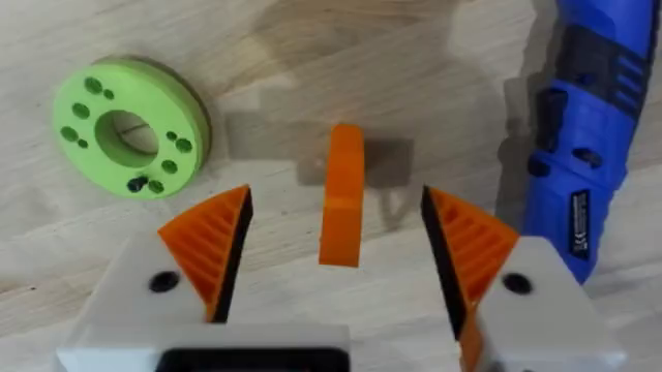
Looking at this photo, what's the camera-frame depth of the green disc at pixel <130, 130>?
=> Close to 24.8 cm.
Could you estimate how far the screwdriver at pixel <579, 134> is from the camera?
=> I'd say 20.1 cm.
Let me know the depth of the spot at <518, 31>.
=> It's about 21.2 cm away.
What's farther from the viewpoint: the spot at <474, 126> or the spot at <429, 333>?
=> Farther: the spot at <429, 333>
